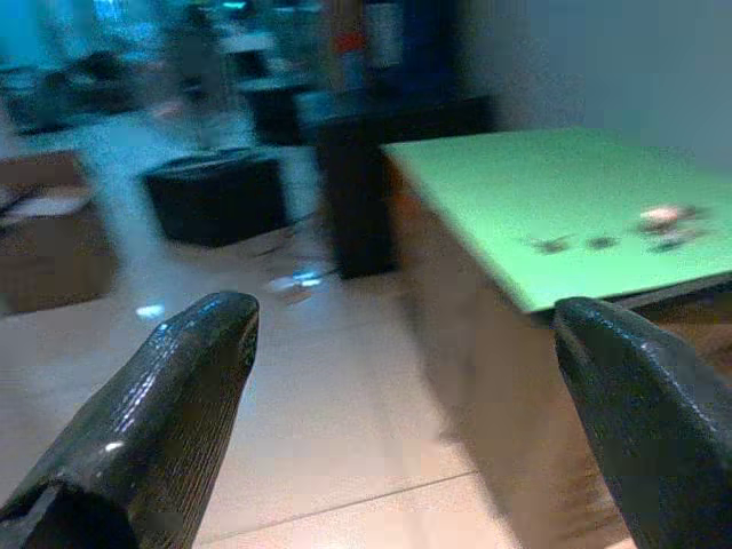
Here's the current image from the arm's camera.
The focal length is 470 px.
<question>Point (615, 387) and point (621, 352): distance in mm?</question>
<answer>6 millimeters.</answer>
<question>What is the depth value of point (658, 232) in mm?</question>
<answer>564 millimeters.</answer>
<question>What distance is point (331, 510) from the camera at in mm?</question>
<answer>844 millimeters.</answer>
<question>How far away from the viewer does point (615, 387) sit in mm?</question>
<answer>77 millimeters.</answer>
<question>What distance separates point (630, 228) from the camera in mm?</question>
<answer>592 millimeters.</answer>
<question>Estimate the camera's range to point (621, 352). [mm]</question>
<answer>77 millimeters.</answer>
